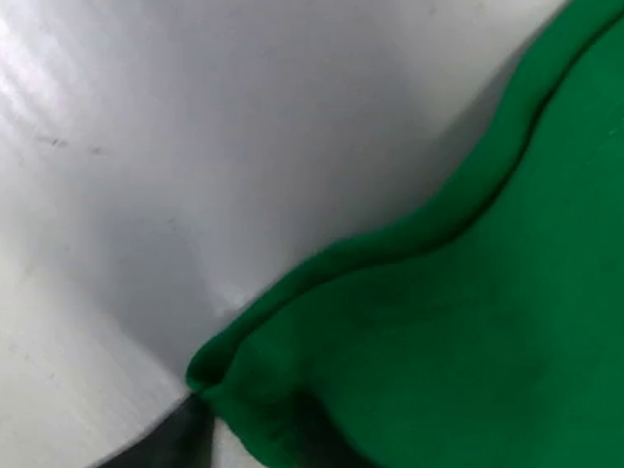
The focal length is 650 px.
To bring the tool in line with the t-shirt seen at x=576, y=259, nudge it right.
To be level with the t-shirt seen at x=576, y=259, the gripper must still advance 1.2 cm.
